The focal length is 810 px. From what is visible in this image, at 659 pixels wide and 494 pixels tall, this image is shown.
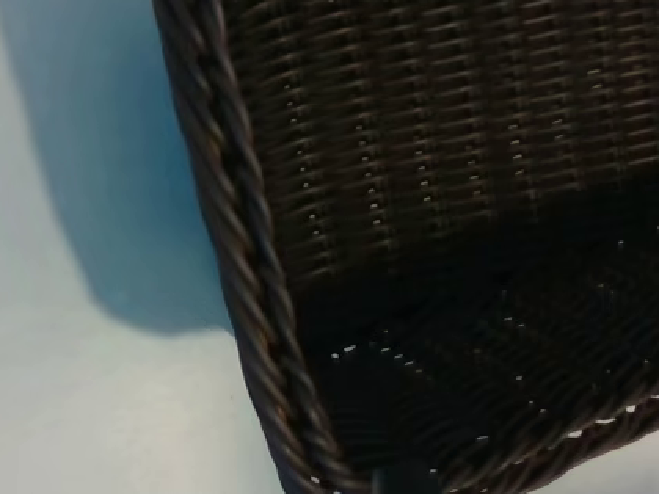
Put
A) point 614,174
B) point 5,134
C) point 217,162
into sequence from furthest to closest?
point 614,174, point 5,134, point 217,162

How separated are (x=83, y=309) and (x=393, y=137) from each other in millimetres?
135

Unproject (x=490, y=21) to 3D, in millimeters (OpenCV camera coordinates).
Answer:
(63, -89, 324)

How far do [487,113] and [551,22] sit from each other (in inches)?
1.79

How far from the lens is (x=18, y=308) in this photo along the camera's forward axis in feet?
0.937

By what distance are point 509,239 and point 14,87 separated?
204 mm

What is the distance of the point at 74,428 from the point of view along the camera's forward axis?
305 mm

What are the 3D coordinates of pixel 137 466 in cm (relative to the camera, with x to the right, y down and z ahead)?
(-7.7, 8.8, 32.0)

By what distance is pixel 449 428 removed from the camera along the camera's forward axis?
0.266m

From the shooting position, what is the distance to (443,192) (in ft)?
1.086

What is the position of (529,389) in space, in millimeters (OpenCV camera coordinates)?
(68, 49, 284)

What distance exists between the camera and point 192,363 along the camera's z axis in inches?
12.66

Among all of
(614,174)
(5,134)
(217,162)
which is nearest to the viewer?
(217,162)

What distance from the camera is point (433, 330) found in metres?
0.323

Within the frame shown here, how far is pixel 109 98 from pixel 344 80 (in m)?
0.086

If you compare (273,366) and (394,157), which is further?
(394,157)

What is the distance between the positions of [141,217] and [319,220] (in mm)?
67

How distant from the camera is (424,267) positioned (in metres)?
0.333

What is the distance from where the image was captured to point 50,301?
0.291 meters

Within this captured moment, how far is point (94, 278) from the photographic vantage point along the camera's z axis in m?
0.296

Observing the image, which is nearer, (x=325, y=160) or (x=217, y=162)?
(x=217, y=162)

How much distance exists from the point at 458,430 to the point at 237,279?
0.315 feet

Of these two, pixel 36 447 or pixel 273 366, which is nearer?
pixel 273 366
